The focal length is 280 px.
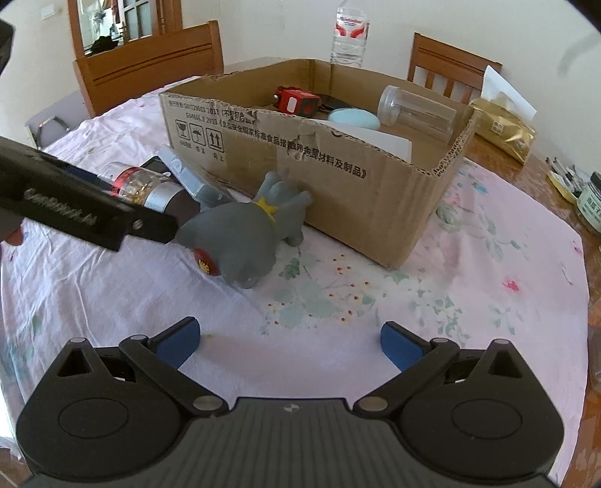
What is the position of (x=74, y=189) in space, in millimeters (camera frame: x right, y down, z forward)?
(-79, -25, 78)

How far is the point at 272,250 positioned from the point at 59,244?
198mm

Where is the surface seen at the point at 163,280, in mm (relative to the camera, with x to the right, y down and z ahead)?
(-82, 14, 168)

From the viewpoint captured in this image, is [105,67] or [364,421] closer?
[364,421]

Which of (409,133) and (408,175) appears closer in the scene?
(408,175)

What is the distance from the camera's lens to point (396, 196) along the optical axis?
13.4 centimetres

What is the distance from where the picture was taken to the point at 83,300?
0.154m

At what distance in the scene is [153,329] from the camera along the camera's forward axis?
0.480 feet

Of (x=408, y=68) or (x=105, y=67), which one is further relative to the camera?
(x=408, y=68)

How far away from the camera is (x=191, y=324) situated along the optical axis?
0.123 metres

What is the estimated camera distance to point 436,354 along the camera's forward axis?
0.076 m

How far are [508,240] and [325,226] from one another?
0.179 meters

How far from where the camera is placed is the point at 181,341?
11.1cm

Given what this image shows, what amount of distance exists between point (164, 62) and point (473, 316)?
75.8 cm

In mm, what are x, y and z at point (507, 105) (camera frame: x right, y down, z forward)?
(355, -251, 302)

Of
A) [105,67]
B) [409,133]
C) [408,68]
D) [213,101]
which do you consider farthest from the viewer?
[408,68]

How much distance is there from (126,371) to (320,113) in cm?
33.5

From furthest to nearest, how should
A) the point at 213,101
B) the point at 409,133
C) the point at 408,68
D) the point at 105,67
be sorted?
the point at 408,68
the point at 105,67
the point at 409,133
the point at 213,101

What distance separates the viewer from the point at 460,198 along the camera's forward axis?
0.771 feet

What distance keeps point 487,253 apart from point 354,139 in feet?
0.504

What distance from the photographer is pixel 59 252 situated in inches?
7.12

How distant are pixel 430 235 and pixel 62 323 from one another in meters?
0.280

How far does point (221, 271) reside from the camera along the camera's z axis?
14.4 cm
